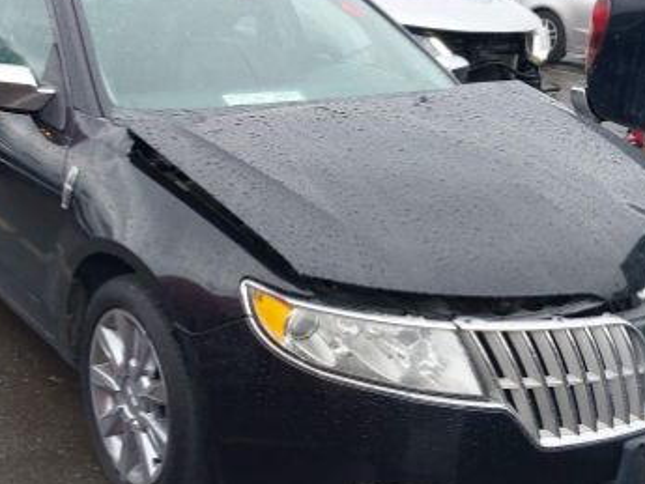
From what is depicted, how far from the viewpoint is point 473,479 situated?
7.83 ft

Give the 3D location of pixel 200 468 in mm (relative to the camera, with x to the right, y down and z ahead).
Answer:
(-334, 620, 2675)

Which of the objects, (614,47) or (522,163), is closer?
(522,163)

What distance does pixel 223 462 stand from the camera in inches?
102

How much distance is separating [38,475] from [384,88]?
6.18ft

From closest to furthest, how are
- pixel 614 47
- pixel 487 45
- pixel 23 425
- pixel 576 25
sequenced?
1. pixel 23 425
2. pixel 614 47
3. pixel 487 45
4. pixel 576 25

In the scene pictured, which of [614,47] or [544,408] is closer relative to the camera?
[544,408]

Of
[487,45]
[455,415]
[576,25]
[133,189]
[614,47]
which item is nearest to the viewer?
[455,415]

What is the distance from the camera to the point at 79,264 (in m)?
3.04

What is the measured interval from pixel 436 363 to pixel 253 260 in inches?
20.8

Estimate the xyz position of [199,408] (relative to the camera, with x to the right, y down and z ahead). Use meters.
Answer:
(-0.33, 0.45, 2.62)

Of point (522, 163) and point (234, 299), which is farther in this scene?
point (522, 163)

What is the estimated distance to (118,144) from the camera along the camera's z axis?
2.97 metres

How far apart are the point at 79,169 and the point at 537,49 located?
6415 millimetres

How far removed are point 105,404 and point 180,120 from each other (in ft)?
3.03

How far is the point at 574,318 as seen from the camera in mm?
2550

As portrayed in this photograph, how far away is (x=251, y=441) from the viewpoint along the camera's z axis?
2.49 meters

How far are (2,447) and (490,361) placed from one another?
179 centimetres

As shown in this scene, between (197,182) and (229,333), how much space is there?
0.46m

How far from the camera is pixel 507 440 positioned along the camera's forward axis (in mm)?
2371

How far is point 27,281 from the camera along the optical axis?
345 centimetres

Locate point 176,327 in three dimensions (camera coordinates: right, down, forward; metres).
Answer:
(-0.39, 0.23, 2.62)

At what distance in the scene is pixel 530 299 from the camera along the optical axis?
8.31ft
